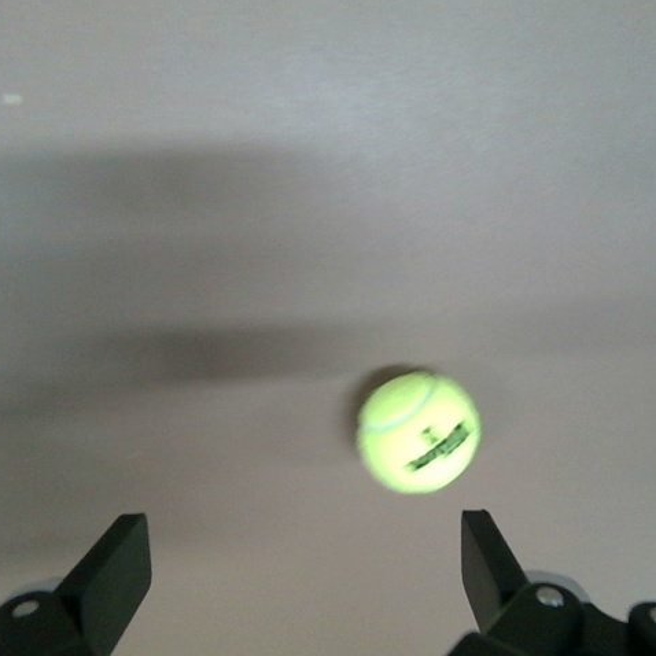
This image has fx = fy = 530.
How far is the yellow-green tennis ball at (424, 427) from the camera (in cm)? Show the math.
Physical size ≈ 7.1 cm
Edges: (366, 466), (469, 398)
Apparent size = √((469 − 366)² + (466 − 398)²) = 123 px
Depth = focal length × physical size ÷ apparent size = 530 × 7.1 ÷ 123 = 30.6 cm
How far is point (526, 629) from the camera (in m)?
0.094
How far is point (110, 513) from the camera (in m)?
0.343
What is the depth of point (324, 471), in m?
0.352
